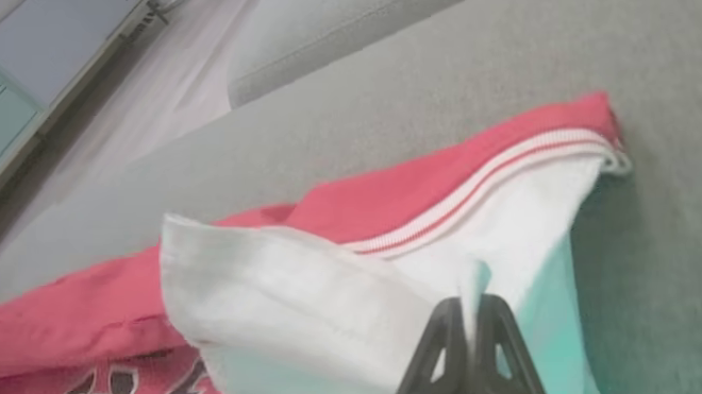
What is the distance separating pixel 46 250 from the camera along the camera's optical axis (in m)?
0.507

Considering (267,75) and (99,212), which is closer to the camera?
(99,212)

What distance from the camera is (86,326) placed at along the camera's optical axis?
0.257 metres

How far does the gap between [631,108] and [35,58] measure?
2817 mm

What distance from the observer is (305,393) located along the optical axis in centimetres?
16.5

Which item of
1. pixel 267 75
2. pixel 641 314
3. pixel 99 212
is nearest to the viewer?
pixel 641 314

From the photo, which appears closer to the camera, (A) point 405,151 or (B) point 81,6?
(A) point 405,151

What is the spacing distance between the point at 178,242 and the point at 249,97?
0.540m

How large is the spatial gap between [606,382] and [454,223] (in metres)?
0.066

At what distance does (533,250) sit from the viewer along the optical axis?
0.130 m

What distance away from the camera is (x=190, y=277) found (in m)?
0.161

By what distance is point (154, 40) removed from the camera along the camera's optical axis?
3.151 metres

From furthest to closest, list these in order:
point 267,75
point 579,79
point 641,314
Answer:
point 267,75, point 579,79, point 641,314

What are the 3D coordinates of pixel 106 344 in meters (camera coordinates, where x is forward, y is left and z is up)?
(0.247, 0.105, -0.065)

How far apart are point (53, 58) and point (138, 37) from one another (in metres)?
0.802

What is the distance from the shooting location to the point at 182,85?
2.231 m

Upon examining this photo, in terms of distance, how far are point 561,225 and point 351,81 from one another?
251mm

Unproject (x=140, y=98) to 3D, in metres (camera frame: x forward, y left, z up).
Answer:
(2.453, 0.843, 0.394)

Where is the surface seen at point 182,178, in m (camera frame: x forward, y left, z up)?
(0.420, 0.119, 0.011)

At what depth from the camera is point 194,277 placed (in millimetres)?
161

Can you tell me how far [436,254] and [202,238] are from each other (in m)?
0.068

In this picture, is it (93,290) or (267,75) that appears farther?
(267,75)

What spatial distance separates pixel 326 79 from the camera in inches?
15.53
